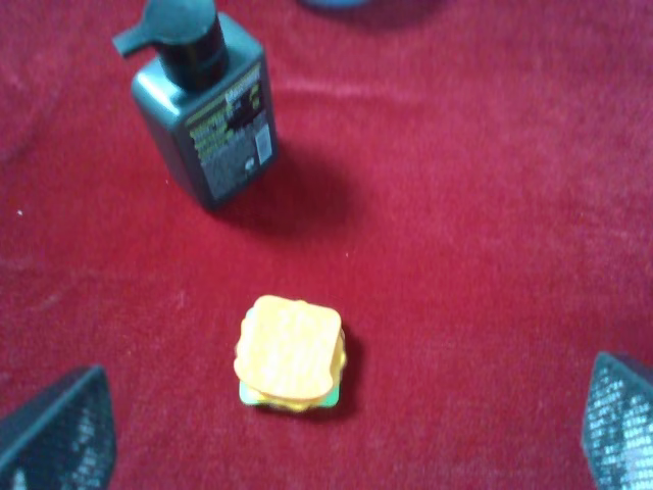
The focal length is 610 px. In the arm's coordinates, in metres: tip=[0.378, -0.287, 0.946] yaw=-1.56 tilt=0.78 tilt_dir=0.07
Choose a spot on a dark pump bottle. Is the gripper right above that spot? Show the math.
Dark pump bottle: at (202, 94)
Where the gripper would land: (357, 464)
Error right in the image ≈ -0.068 m
Error up in the image ≈ 0.161 m
Image right, in the arm's axes = (cos(yaw), sin(yaw)) = (cos(-1.56), sin(-1.56)) = (0.011, -1.000)
Image up, in the arm's axes = (-sin(yaw), cos(yaw)) = (1.000, 0.011)
Move = error right × image right + error up × image up = -0.068 × (0.011, -1.000) + 0.161 × (1.000, 0.011) = (0.160, 0.070) m
Target = tip + move = (0.378, -0.287) + (0.160, 0.070) = (0.538, -0.217) m
Length of the move = √(0.160² + 0.070²) = 0.175 m
Lined up (within 0.02 m)? 0.175 ≥ 0.02, so no
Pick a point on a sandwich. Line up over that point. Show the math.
Sandwich: at (291, 357)
Where the gripper would land: (357, 464)
Error right in the image ≈ -0.032 m
Error up in the image ≈ 0.051 m
Image right, in the arm's axes = (cos(yaw), sin(yaw)) = (cos(-1.56), sin(-1.56)) = (0.011, -1.000)
Image up, in the arm's axes = (-sin(yaw), cos(yaw)) = (1.000, 0.011)
Move = error right × image right + error up × image up = -0.032 × (0.011, -1.000) + 0.051 × (1.000, 0.011) = (0.051, 0.033) m
Target = tip + move = (0.378, -0.287) + (0.051, 0.033) = (0.429, -0.254) m
Length of the move = √(0.051² + 0.033²) = 0.061 m
Lined up before moving (within 0.02 m)? 0.061 ≥ 0.02, so no
